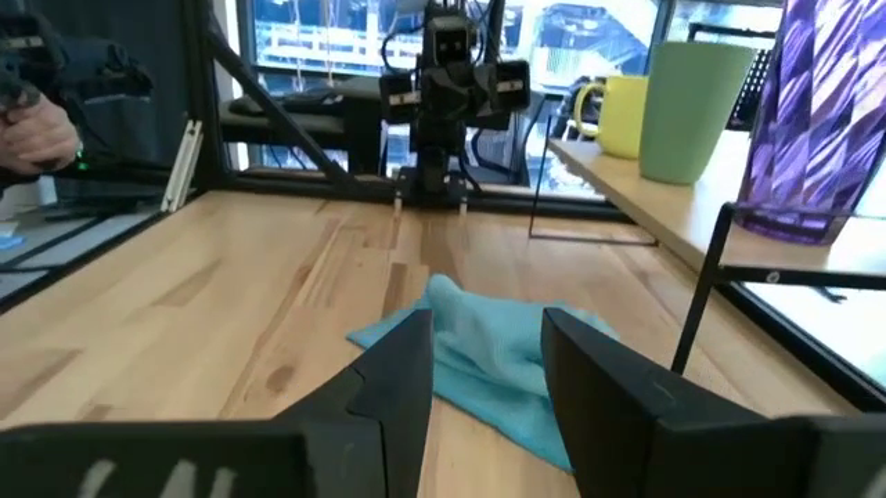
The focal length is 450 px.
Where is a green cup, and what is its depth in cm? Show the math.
Location: (699, 69)
Edge pixels: (684, 184), (705, 43)
Size in the image = sqrt((705 - 684)^2 + (184 - 43)^2) = 143 px
Physical size ≈ 12.5 cm
Depth = focal length * physical size / size in the image = 450 * 12.5 / 143 = 39.3 cm
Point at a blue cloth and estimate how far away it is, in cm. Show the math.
Location: (487, 329)
Edge pixels: (457, 406), (519, 301)
Size in the image = sqrt((519 - 457)^2 + (406 - 301)^2) = 122 px
Physical size ≈ 9.6 cm
Depth = focal length * physical size / size in the image = 450 * 9.6 / 122 = 35.4 cm
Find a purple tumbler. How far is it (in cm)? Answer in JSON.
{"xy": [817, 145], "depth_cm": 27.3}
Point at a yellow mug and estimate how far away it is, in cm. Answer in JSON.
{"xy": [619, 126], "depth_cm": 53.1}
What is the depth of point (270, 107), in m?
0.690
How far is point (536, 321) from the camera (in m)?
0.352
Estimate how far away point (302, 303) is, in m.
0.445
